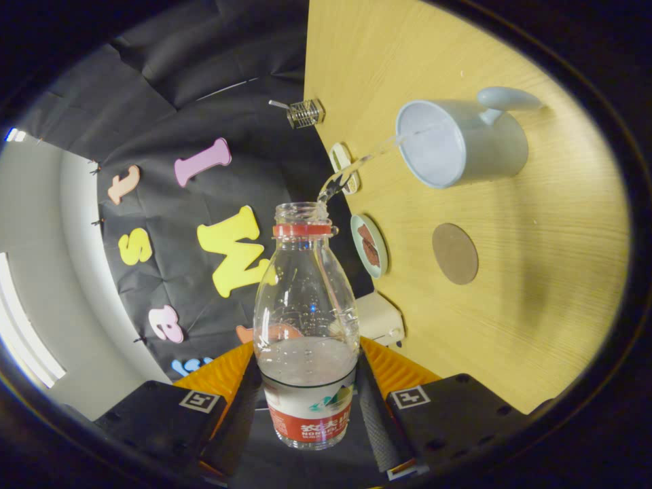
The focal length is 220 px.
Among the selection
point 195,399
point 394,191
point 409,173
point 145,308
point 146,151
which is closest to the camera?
point 195,399

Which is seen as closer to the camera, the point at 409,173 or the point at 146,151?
the point at 409,173

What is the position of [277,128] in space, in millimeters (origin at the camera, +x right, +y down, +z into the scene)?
(-188, -563, 796)

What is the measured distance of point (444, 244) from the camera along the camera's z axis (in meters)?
0.306

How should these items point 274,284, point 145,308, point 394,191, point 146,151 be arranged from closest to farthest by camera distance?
1. point 274,284
2. point 394,191
3. point 146,151
4. point 145,308

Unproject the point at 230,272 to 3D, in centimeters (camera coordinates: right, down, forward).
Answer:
(-39.1, 13.2, 85.0)

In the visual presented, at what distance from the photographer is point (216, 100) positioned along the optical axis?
0.765 m

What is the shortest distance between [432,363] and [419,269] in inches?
13.12

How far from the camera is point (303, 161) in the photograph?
807 mm

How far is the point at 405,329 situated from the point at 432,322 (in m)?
0.251

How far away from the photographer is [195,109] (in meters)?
0.765

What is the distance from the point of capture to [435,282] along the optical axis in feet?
1.235

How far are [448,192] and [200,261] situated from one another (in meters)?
0.936

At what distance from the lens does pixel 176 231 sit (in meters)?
0.839

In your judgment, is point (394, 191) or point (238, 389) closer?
point (238, 389)

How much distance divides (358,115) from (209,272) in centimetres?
86.0

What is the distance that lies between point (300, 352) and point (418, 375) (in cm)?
5.8

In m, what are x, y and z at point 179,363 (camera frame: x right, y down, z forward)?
(-0.830, 0.793, 0.897)

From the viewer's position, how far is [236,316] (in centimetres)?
86.8

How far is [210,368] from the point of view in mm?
84

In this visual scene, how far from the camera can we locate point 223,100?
76.8cm

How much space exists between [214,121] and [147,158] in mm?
434

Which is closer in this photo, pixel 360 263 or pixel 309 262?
pixel 309 262
